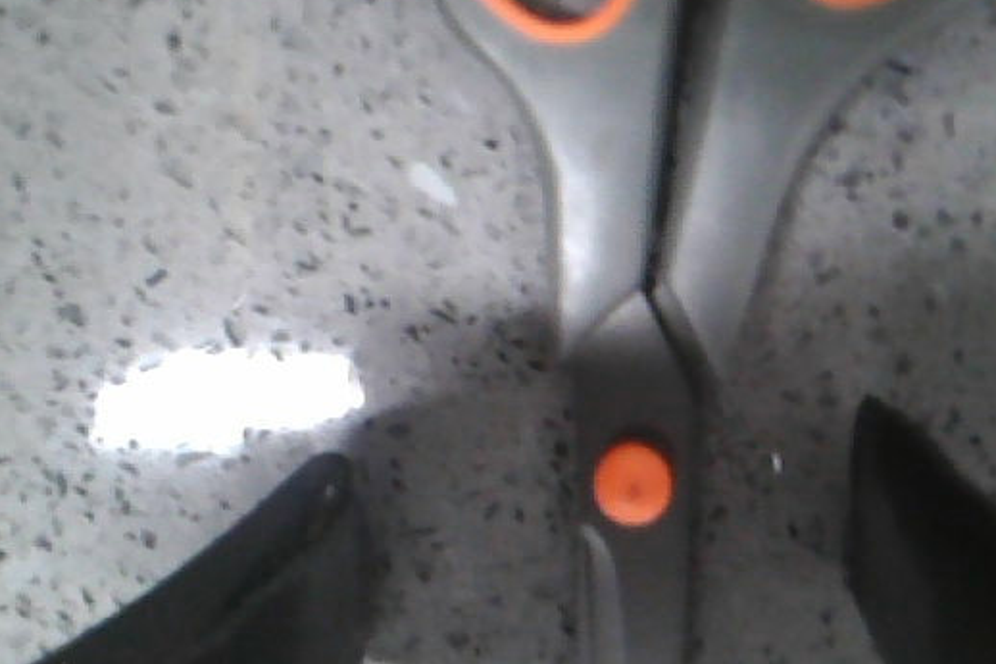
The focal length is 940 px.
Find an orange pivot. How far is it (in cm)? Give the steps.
Pixel: (631, 485)
Edge pixels: (633, 441), (633, 526)
Span in the image = 526 − 441 = 85 px
Real span ≈ 1.1 cm
Depth = focal length × real span ÷ span in the image = 940 × 1.1 ÷ 85 = 12.2 cm
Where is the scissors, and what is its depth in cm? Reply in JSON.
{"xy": [670, 187], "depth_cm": 11.9}
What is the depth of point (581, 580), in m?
0.13
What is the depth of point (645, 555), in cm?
12.4
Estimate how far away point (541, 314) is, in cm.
12.7
